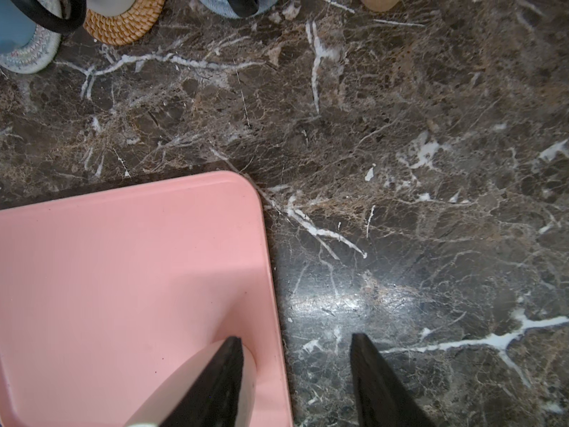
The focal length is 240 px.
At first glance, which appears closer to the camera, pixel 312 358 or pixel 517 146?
pixel 517 146

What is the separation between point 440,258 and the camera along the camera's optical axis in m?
0.20

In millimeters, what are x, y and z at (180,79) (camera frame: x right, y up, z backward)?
(-99, 120, -234)

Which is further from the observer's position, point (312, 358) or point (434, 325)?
point (312, 358)

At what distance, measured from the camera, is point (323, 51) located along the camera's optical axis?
0.663 ft

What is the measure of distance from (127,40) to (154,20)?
3.4cm

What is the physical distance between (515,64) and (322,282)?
223mm

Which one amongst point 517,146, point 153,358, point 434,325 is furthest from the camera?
point 153,358

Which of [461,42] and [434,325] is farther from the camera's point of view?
[434,325]

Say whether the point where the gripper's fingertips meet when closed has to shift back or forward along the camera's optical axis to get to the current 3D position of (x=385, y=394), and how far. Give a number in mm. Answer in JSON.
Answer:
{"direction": "back", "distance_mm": 32}

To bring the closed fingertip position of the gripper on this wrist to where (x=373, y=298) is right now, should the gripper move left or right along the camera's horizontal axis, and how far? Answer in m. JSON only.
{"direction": "right", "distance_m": 0.077}

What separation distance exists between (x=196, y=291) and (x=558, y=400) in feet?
1.09

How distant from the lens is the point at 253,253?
232mm

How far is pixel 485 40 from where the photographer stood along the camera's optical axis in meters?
0.17

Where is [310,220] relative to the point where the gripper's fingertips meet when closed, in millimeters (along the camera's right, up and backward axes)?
(21, 44, -125)

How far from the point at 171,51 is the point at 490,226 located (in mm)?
319

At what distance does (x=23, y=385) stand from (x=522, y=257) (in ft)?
1.85

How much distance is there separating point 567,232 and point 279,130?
0.24 m

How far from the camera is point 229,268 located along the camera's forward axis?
9.44 inches

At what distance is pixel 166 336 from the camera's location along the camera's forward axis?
10.43 inches

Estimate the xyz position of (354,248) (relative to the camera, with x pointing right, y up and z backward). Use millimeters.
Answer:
(63, -30, -213)

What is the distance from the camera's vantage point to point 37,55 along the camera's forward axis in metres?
0.26

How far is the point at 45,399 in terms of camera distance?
0.32m

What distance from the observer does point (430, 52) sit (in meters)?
0.18

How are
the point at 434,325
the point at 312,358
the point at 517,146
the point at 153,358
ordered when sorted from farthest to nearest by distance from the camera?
the point at 153,358 → the point at 312,358 → the point at 434,325 → the point at 517,146

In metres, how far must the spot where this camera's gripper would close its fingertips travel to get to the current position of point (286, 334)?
0.15

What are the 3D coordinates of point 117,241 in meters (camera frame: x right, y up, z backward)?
(-0.177, -0.028, -0.266)
